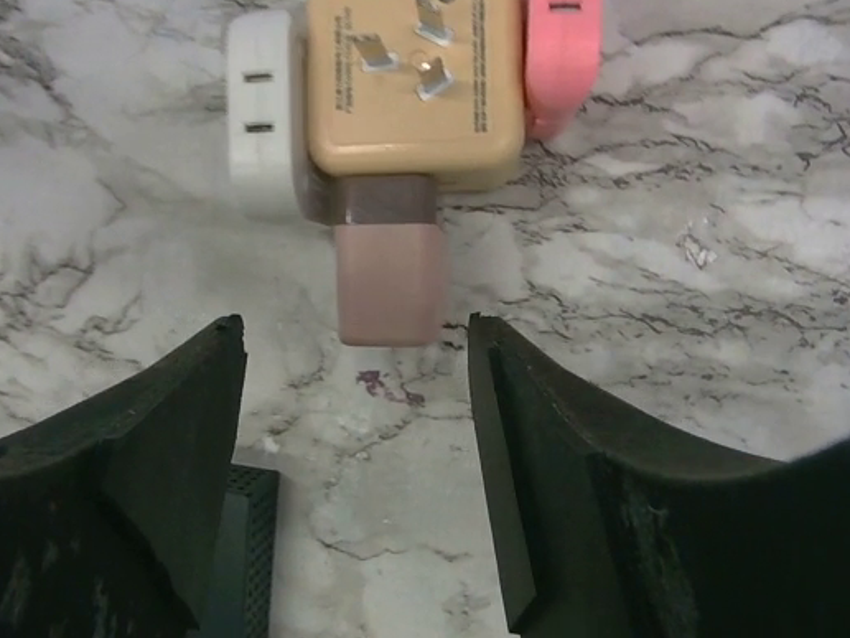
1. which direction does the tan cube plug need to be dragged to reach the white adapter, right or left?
left
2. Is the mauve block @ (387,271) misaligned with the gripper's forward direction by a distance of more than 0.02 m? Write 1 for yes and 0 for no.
0
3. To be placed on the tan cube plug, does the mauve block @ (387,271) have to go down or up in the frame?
up
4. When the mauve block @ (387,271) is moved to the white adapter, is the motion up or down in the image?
up
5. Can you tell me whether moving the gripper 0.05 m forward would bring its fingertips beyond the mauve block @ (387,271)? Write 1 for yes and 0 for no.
1
